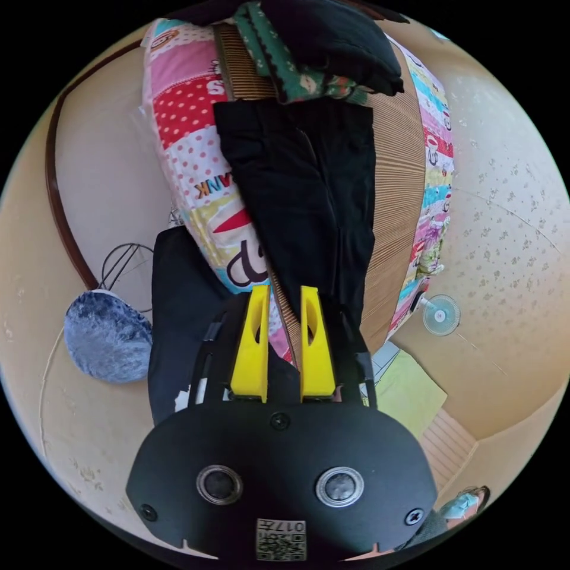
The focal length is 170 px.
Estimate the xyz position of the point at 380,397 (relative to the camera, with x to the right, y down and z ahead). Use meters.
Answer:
(1.047, 1.199, 1.486)

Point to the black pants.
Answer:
(309, 190)

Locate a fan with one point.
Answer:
(441,314)

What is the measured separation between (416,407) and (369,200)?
2.22 meters

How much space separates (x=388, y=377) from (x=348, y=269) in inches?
75.01

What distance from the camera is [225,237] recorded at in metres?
0.24

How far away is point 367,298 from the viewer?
638mm

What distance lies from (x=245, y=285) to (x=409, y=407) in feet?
7.32

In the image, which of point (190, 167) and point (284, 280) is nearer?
point (190, 167)

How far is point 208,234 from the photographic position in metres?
0.24

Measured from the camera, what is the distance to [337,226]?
1.007 ft

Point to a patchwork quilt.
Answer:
(190,119)

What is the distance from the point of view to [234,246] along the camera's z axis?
0.836 feet

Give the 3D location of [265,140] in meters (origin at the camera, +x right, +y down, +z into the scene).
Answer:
(-0.029, -0.200, 0.168)

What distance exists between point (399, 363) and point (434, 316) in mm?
940

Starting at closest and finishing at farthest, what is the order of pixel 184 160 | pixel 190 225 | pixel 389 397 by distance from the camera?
pixel 184 160, pixel 190 225, pixel 389 397

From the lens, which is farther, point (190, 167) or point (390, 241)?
point (390, 241)

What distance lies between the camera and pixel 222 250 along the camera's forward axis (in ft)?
0.83

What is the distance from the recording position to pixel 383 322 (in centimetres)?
89.2

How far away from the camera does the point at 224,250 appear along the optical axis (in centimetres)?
25.3

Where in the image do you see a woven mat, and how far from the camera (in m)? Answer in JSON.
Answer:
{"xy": [398, 178], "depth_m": 0.394}

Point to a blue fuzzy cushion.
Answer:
[107,335]
